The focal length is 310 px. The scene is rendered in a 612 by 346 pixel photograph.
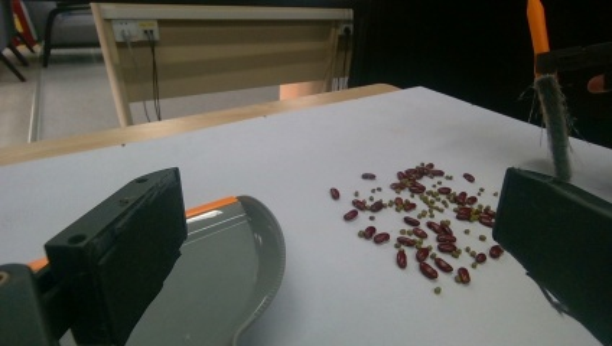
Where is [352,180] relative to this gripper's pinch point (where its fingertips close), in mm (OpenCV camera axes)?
(42, 7, 237)

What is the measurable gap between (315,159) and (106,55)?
4.826ft

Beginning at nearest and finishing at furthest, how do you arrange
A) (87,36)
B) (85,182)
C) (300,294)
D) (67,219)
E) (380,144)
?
(300,294)
(67,219)
(85,182)
(380,144)
(87,36)

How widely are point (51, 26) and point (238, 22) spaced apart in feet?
8.282

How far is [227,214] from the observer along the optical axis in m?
0.278

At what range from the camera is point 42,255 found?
0.747 feet

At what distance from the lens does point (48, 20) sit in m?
2.846

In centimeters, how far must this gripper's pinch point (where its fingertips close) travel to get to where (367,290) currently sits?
14.4

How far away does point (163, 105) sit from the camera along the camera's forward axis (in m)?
1.529

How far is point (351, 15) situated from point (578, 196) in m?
1.820

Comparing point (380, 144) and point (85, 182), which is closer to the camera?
point (85, 182)

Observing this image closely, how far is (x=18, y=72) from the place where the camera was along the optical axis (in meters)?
2.725

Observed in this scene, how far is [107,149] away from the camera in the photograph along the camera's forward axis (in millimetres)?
370

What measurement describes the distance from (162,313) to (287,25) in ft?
5.487

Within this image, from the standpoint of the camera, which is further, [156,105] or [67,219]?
[156,105]

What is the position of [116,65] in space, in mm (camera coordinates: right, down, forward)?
(-842, -478, 1381)

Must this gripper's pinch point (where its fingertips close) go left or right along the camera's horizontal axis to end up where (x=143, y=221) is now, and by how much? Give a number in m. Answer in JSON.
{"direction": "left", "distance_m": 0.046}

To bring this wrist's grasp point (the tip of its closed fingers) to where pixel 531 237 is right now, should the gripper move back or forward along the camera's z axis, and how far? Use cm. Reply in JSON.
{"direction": "back", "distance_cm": 3.2}

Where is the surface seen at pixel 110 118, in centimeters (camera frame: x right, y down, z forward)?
(-130.8, -36.3, 208.3)

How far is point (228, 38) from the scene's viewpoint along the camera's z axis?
4.990 ft

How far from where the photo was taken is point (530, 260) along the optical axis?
0.080 m

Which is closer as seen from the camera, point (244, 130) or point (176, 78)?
point (244, 130)

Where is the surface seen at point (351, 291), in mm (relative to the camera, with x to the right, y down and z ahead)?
(32, 85, 223)

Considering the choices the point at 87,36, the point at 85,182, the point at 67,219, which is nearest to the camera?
the point at 67,219

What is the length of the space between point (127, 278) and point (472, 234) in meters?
0.292

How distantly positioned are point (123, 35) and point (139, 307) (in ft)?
5.151

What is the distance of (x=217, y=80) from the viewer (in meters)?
1.597
